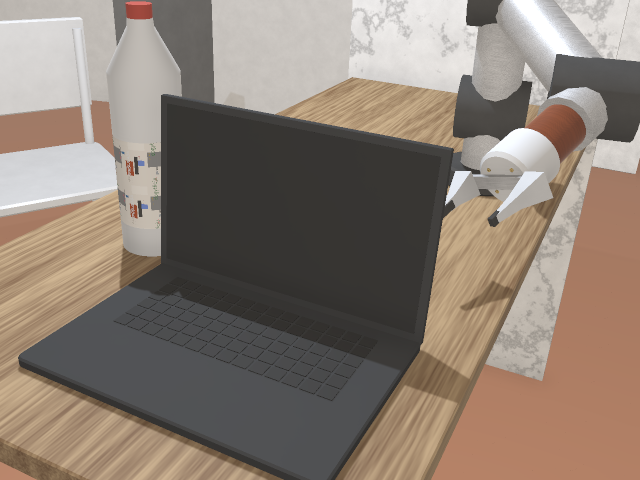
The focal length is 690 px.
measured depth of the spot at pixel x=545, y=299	72.7 inches
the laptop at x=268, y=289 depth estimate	31.4 inches
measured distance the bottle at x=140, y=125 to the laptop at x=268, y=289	9.8 inches
